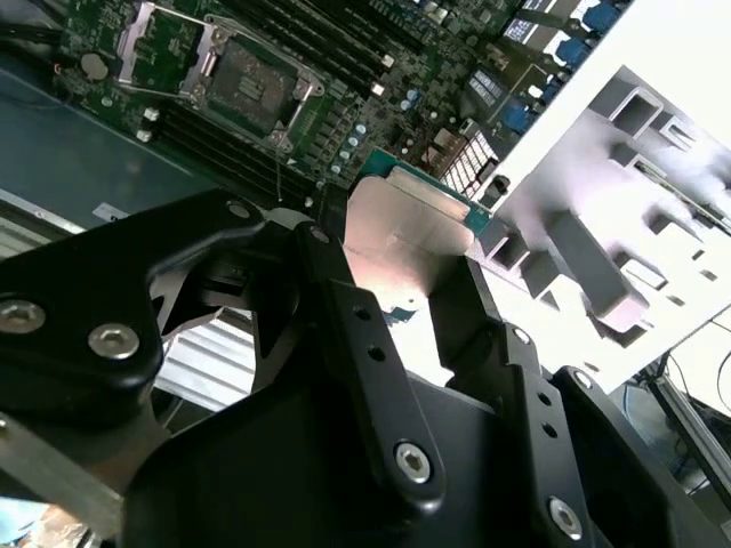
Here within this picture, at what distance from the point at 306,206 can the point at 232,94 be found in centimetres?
10.8

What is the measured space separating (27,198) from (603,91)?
417mm

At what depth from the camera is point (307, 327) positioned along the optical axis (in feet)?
0.292

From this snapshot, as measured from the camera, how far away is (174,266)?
84mm

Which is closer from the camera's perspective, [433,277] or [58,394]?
[58,394]

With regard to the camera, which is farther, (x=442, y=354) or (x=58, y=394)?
(x=442, y=354)

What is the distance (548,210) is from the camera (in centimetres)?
42.8

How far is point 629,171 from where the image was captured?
403 millimetres

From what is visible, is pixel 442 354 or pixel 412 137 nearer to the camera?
pixel 442 354

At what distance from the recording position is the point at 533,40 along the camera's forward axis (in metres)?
0.341

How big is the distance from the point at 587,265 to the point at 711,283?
21.3cm

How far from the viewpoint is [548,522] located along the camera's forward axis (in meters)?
0.065

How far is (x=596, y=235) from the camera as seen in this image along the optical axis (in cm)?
43.9

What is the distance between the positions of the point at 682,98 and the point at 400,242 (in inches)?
14.39

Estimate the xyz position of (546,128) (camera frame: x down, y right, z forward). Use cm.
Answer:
(-7.2, 9.2, 22.7)

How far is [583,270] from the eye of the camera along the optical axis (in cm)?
37.0

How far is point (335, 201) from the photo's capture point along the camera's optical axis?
0.443 ft

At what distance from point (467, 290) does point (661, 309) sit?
467mm

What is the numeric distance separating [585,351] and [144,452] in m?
0.557

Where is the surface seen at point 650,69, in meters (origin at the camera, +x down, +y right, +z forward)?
(-0.164, 0.231, 0.361)

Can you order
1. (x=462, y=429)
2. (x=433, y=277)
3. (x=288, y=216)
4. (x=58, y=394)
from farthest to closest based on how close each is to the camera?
(x=433, y=277), (x=288, y=216), (x=462, y=429), (x=58, y=394)

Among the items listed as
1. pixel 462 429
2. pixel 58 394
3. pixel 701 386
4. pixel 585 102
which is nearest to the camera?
pixel 58 394

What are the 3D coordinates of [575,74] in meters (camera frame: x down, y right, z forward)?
(-0.094, 0.101, 0.214)
